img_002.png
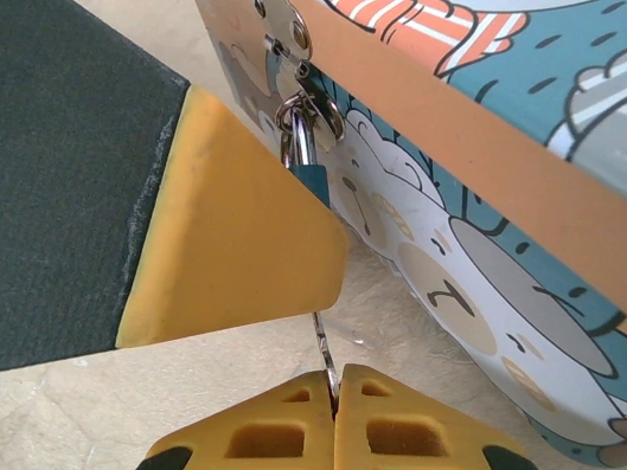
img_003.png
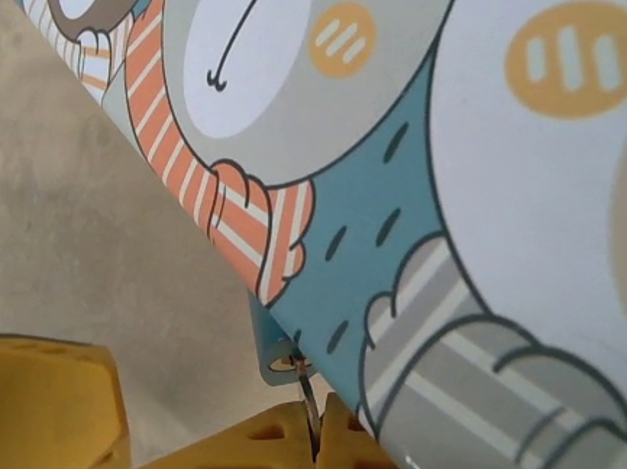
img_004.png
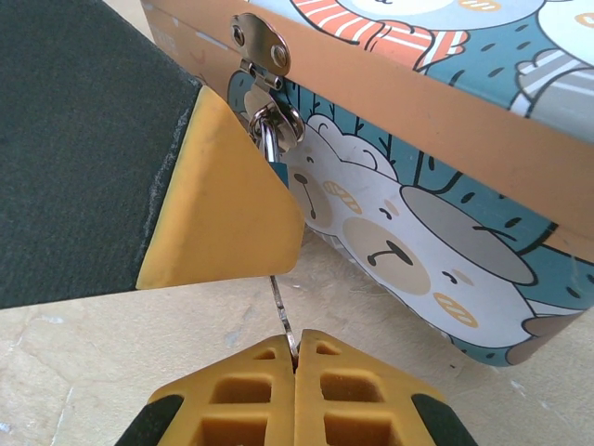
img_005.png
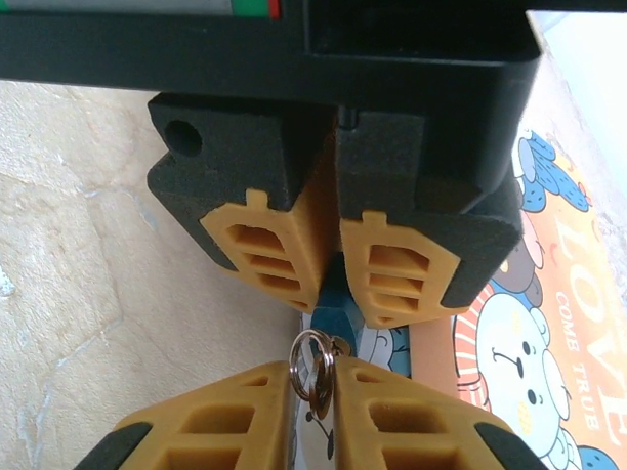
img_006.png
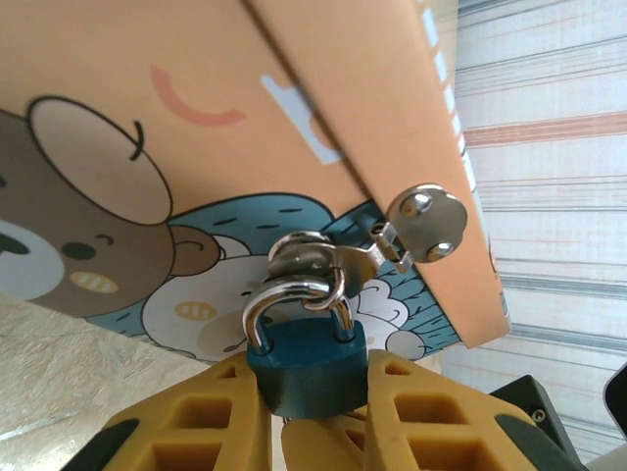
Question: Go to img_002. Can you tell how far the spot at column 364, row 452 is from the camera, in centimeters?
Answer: 6.3 cm, roughly.

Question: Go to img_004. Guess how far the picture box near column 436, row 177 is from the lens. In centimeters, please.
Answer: That's 7.2 cm.

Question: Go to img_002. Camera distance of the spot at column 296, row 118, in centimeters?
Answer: The spot at column 296, row 118 sits about 9.8 cm away.

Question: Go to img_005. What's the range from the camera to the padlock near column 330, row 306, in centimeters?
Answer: 9.1 cm or so.

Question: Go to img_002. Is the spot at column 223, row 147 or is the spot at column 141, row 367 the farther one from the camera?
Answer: The spot at column 141, row 367.

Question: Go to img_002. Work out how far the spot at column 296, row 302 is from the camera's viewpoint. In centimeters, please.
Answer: I'd estimate 7.8 cm.

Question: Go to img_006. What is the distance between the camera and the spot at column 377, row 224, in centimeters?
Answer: Somewhere near 6.6 cm.

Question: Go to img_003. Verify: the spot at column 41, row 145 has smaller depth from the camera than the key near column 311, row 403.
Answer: no

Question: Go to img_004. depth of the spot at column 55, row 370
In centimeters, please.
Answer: I'd estimate 16.5 cm.

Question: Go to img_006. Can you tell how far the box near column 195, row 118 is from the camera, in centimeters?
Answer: About 5.0 cm from the camera.

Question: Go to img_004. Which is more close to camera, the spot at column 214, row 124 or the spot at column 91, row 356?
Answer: The spot at column 214, row 124 is closer to the camera.

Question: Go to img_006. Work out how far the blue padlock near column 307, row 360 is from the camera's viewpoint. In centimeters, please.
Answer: It's about 7.7 cm away.

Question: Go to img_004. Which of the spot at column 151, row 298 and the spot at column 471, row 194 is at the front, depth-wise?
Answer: That would be the spot at column 471, row 194.

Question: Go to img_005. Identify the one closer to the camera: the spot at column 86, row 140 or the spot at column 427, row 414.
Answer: the spot at column 427, row 414

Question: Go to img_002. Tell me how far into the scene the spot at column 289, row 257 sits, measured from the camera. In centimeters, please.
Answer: Roughly 7.5 cm from the viewpoint.

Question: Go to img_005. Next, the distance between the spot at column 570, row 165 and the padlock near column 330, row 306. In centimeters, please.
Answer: It's about 18.2 cm.

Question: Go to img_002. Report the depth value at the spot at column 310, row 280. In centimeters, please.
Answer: It's 8.1 cm away.

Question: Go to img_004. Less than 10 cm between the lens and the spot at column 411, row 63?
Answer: yes

